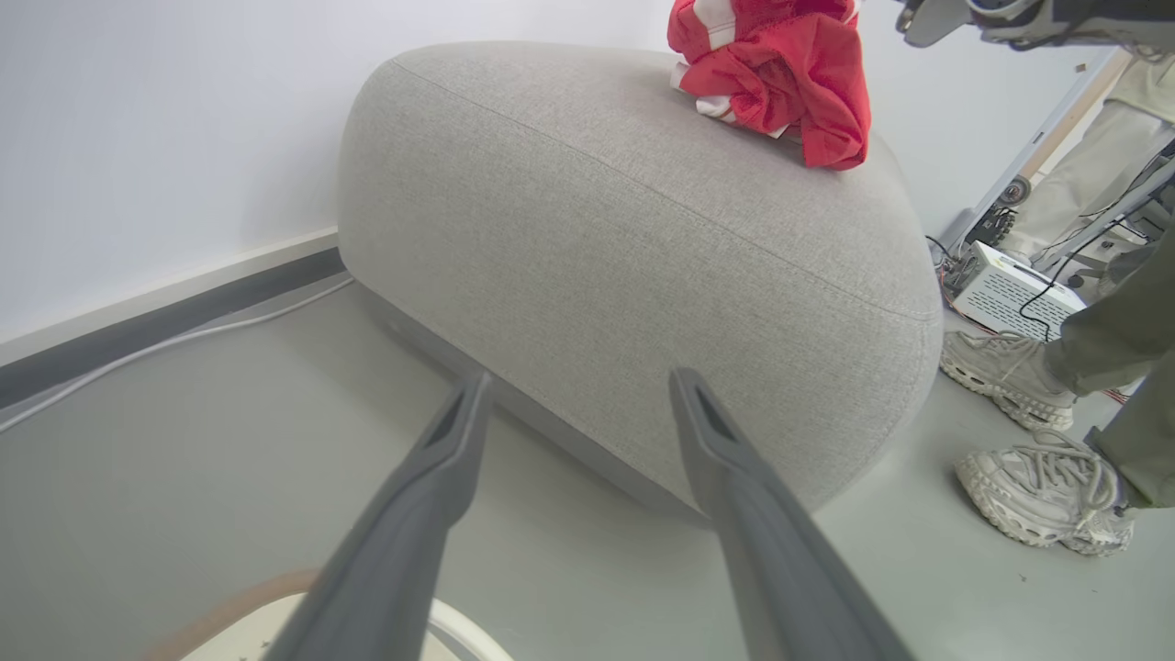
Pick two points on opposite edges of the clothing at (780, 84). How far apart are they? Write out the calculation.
Real size ≈ 16.0 cm
Edges: (674, 84), (865, 84)
Size in pixels = 865 − 674 = 191 px
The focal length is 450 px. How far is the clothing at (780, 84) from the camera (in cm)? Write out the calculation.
Distance from the camera = focal length × real size / size in pixels = 450 × 16.0 / 191 = 37.7 cm
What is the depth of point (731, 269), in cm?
30.7
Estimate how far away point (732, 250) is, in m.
0.308
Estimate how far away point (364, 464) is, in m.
0.458
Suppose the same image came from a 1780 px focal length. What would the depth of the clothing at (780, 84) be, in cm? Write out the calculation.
Distance from the camera = focal length × real size / size in pixels = 1780 × 16.0 / 191 = 149.1 cm
